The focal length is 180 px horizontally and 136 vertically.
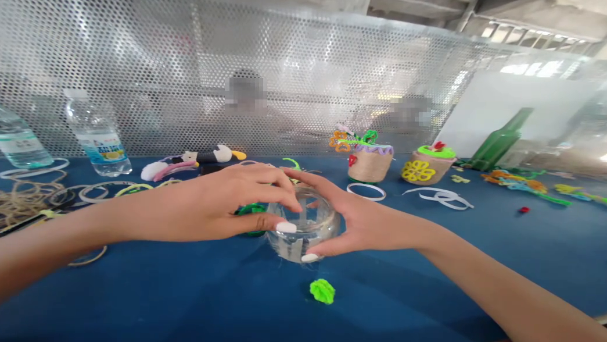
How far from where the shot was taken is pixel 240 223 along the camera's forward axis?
12.9cm

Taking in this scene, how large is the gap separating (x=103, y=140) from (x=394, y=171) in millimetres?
772

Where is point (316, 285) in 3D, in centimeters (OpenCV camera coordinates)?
(1.4, 16.5, 20.0)

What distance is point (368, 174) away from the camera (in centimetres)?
48.1

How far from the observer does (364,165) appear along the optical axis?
474mm

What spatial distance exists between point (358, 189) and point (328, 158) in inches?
9.90

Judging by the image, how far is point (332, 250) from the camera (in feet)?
0.57

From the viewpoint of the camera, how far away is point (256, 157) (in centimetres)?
61.0

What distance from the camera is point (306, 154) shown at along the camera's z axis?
27.70 inches

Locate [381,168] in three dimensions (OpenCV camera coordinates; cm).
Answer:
(18.8, -0.7, 47.8)

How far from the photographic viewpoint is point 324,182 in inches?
7.40

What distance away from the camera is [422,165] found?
0.51m

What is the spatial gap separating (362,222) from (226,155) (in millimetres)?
491

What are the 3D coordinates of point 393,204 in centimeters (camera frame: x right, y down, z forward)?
(19.3, 9.8, 42.7)

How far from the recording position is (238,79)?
1.10 metres
